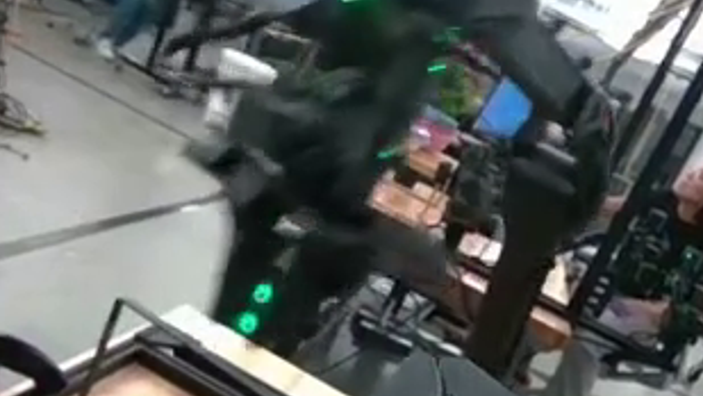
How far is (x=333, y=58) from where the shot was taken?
0.395m

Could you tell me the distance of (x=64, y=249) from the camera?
3.094 meters

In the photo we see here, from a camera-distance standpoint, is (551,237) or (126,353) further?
(126,353)

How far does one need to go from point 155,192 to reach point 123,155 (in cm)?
48.6

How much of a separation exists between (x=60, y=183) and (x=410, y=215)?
226.5 centimetres

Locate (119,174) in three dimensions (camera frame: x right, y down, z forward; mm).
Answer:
(-1297, -126, 4210)

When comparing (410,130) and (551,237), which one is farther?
(551,237)

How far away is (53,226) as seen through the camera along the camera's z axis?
10.644ft

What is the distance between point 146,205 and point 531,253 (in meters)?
3.490

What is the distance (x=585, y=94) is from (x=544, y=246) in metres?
0.154

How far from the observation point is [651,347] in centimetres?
189.3

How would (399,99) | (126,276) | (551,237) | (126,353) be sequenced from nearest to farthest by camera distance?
(399,99) → (551,237) → (126,353) → (126,276)

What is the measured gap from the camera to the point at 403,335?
2.899 m

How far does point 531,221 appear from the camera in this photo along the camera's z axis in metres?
0.661

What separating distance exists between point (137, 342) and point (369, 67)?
0.585m

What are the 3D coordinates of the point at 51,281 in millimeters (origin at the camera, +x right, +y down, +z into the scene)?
(-1129, 317, 2794)

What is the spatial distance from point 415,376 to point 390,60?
32.8 cm

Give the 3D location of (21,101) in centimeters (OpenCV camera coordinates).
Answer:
(-204.6, -59.1, 471.1)

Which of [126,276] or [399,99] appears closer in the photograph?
[399,99]

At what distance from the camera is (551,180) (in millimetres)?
638

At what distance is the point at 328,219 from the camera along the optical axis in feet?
1.332

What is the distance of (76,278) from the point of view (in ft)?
9.483

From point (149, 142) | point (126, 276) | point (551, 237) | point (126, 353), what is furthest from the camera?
point (149, 142)
